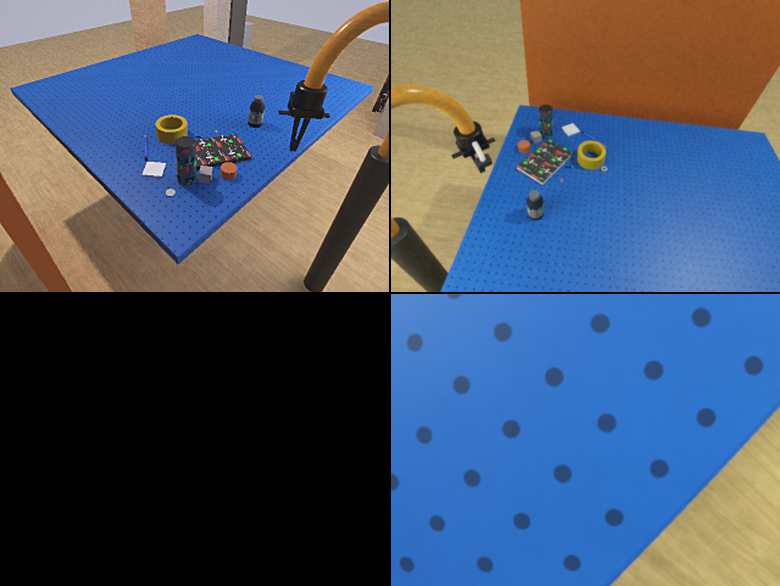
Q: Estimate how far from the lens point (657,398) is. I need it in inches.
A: 6.5 inches.
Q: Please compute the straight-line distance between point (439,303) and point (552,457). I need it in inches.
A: 2.5 inches.
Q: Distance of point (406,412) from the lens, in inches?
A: 6.9 inches.
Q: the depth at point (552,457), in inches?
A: 6.8 inches.
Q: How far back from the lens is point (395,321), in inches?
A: 6.7 inches.
